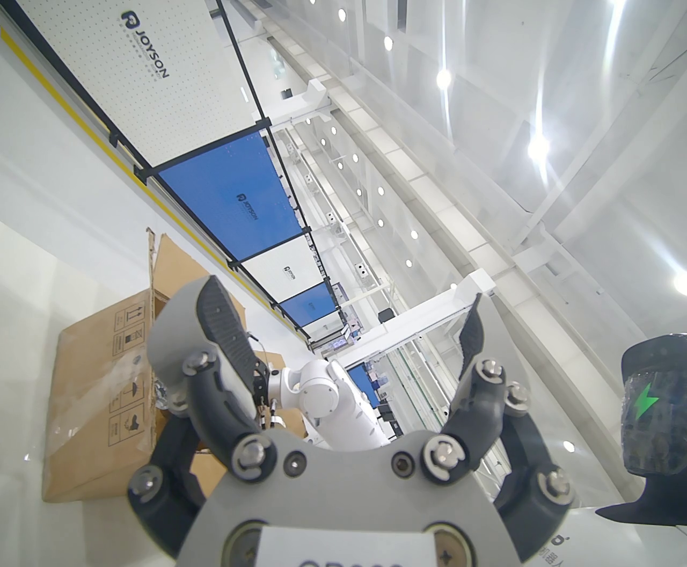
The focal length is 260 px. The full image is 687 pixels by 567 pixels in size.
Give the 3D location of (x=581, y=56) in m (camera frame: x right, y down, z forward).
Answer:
(3.563, -3.505, 3.425)

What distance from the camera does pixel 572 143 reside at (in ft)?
14.422

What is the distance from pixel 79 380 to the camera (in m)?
0.310

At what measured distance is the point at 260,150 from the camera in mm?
2378

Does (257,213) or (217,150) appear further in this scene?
(257,213)

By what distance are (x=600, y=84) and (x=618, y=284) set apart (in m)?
3.980

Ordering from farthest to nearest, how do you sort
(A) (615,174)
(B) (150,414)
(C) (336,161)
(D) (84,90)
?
(C) (336,161)
(A) (615,174)
(D) (84,90)
(B) (150,414)

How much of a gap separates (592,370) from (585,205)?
4.441 m

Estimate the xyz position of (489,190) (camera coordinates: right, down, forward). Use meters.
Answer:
(3.777, -2.503, 6.836)

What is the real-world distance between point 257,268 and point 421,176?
23.184ft

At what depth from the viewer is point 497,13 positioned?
4129mm

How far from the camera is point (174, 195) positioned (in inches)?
94.10

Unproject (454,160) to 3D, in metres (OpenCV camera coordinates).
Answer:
(3.015, -3.527, 7.280)

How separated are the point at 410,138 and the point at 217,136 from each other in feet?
25.965

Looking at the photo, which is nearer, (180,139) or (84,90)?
(84,90)

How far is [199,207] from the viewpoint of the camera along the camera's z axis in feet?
8.500

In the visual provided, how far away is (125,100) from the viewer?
1.667m

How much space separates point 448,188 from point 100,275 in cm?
882.4

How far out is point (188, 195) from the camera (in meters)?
2.448

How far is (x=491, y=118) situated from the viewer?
221.31 inches

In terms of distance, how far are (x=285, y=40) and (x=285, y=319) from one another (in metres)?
11.818

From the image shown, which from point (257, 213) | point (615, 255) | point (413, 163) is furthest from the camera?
point (413, 163)

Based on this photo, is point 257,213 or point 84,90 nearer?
point 84,90
